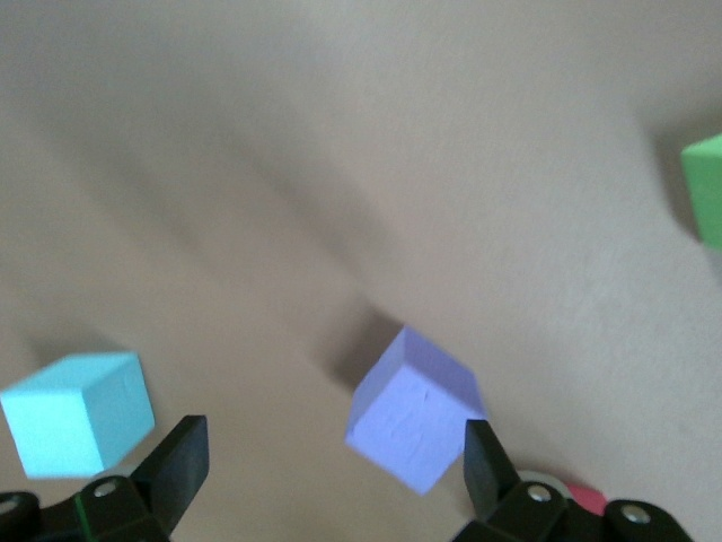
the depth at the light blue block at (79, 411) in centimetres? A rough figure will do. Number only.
27
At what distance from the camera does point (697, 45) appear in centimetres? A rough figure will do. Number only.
23
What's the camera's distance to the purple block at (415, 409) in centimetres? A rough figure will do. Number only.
24
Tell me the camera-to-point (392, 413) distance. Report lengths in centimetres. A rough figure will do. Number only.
25
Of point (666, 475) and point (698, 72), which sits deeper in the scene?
point (666, 475)
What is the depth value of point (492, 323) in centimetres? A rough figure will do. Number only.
29
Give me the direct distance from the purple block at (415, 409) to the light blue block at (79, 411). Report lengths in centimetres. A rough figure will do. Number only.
21
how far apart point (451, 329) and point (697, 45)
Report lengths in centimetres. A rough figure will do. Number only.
21
